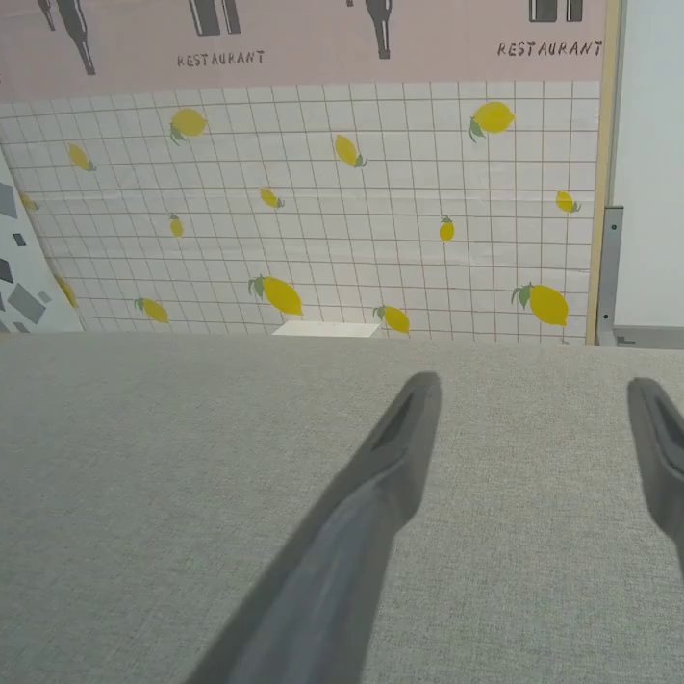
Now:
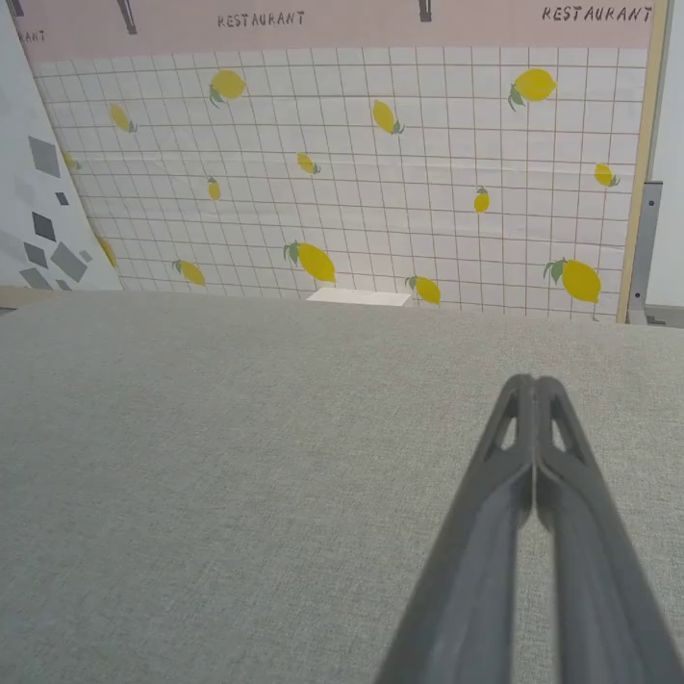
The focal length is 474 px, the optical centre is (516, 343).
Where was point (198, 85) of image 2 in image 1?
[158, 123]
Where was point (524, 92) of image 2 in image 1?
[484, 124]
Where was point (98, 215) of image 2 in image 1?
[57, 255]
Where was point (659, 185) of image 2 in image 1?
[620, 209]
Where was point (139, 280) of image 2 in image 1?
[100, 320]
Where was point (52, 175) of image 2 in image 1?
[9, 216]
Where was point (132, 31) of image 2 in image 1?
[90, 71]
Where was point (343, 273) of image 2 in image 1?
[310, 306]
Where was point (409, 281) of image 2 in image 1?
[377, 311]
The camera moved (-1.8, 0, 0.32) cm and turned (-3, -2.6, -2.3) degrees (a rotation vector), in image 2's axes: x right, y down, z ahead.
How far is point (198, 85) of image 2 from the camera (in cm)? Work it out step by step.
Match in image 1: (158, 123)
Lens distortion: too large to triangulate
Depth by eye ≈ 90.0 cm
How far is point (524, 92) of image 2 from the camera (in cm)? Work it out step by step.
Match in image 1: (484, 124)
Lens distortion: small
Corrected for the turn = (484, 124) rotated by (3, 2.6, 2.3) degrees = (515, 93)
Disparity in x = 515 − 524 = -9 px, too small to triangulate
Depth by eye ≈ 82.3 cm
